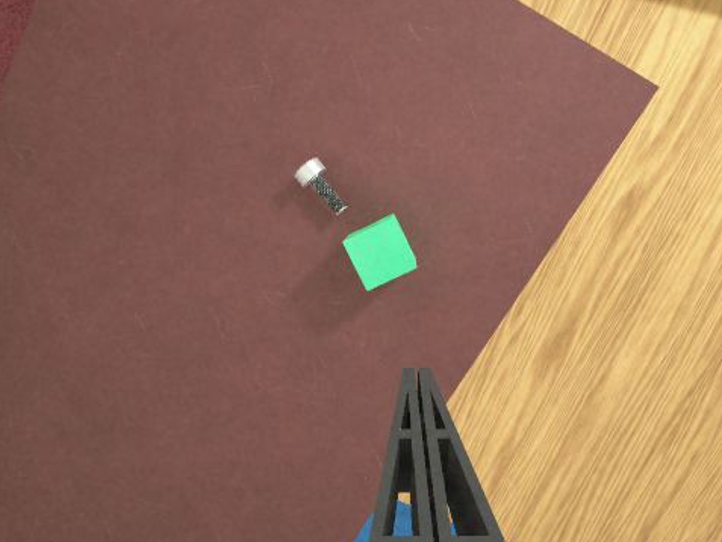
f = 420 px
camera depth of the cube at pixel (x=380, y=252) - 25.1 cm
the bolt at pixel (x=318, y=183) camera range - 26.7 cm
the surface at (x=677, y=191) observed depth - 25.8 cm
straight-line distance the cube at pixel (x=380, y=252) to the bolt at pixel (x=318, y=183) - 6.1 cm
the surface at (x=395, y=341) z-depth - 29.8 cm
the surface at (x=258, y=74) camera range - 26.8 cm
